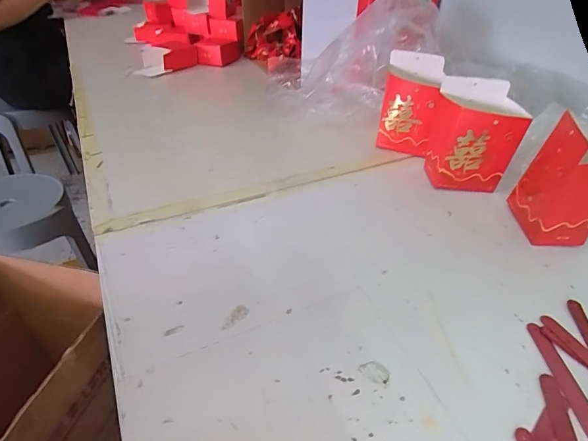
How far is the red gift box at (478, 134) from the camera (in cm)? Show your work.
Edge pixels: (478, 77), (478, 192)
Physical span: about 15.5 cm
Apparent span = 192 - 77 = 115 px
Focal length: about 380 px
Depth = focal length * physical span / apparent span = 380 * 15.5 / 115 = 51.2 cm
